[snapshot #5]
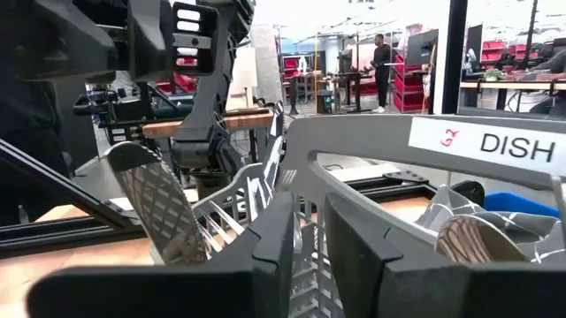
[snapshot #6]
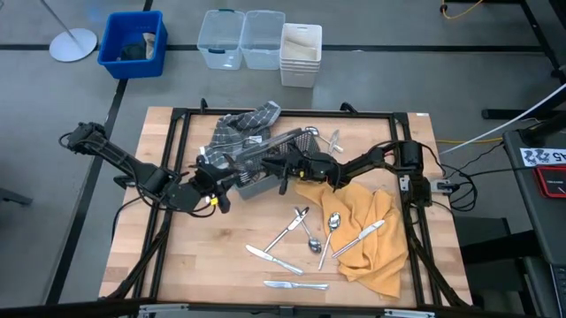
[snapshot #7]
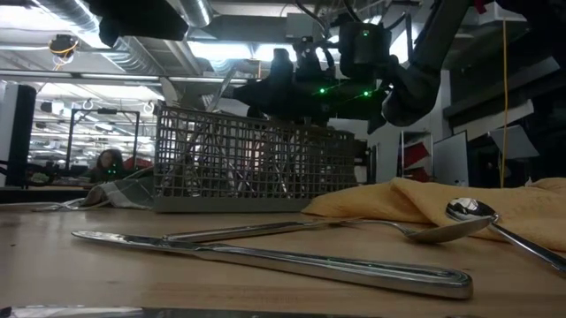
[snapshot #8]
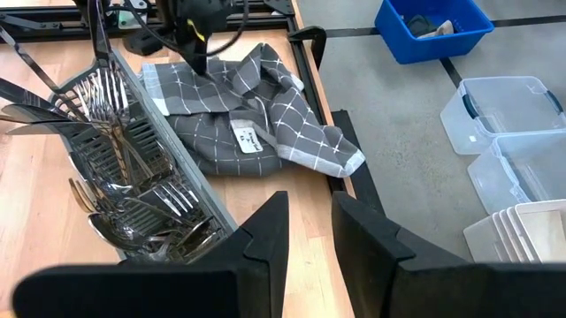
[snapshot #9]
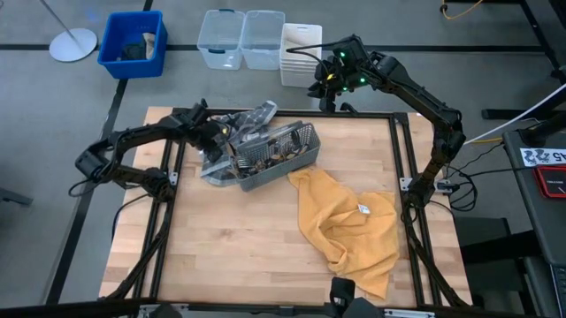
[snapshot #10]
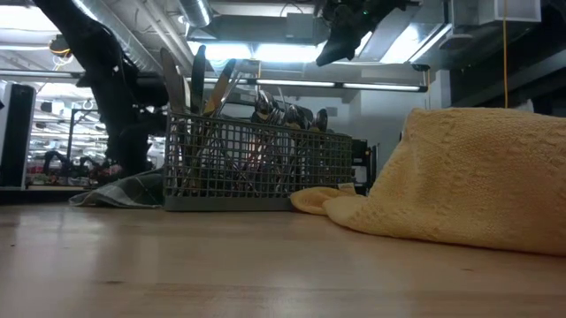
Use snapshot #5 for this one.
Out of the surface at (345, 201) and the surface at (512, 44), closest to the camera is the surface at (345, 201).
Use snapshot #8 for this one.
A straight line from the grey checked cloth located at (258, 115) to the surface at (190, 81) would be 0.13 m long.
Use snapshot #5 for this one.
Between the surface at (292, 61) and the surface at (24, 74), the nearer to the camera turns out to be the surface at (24, 74).
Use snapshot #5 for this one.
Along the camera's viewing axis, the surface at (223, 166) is 0.44 m out.
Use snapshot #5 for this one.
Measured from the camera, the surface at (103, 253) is 0.41 m away.
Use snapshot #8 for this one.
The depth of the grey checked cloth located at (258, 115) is 0.47 m.
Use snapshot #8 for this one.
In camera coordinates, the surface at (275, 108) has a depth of 0.43 m.
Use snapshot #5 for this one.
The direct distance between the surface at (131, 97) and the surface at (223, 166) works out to 1.48 m.
